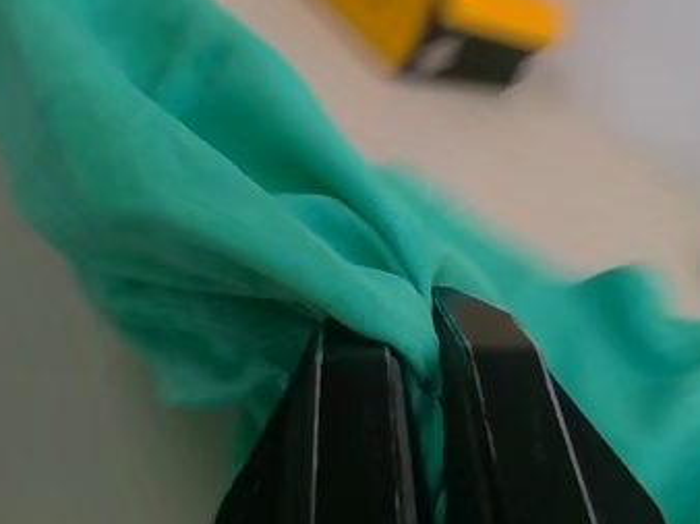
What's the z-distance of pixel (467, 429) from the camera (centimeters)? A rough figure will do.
7
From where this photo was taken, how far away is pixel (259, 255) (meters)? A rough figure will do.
0.09
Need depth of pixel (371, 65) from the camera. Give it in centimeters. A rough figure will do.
49
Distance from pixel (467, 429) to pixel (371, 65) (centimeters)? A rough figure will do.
45
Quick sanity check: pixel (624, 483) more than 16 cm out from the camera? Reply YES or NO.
NO
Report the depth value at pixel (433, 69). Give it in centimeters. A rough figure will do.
52
